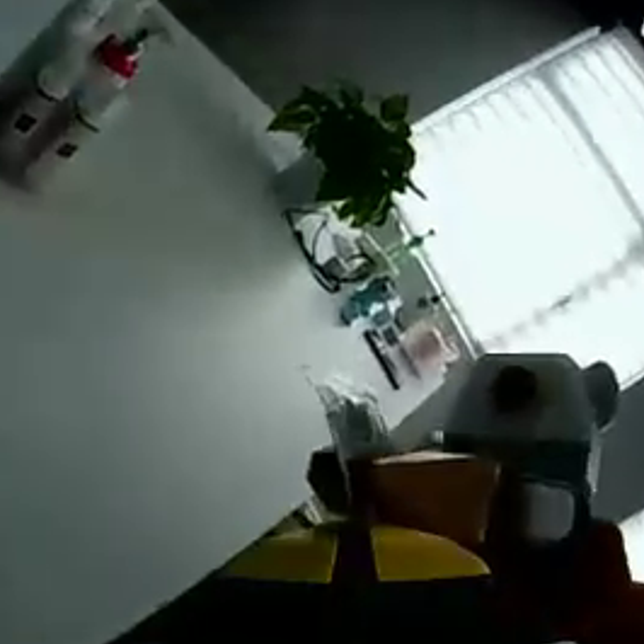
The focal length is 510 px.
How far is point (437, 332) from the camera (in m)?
1.596
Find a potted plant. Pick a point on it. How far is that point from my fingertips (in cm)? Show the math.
Where the fingertips would meet: at (336, 488), depth ~ 12.4 cm
Potted plant: at (357, 144), depth ~ 117.0 cm
Forward = object depth - fingertip depth = 117.0 - 12.4 = 104.6 cm
Right of the fingertips ~ 2.9 cm
Down from the fingertips ~ -39.7 cm
Distance = sqrt(forward**2 + right**2 + down**2) = sqrt(104.6**2 + 2.9**2 + (-39.7)**2) = 111.9 cm
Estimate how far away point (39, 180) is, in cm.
38.5
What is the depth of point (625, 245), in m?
2.355
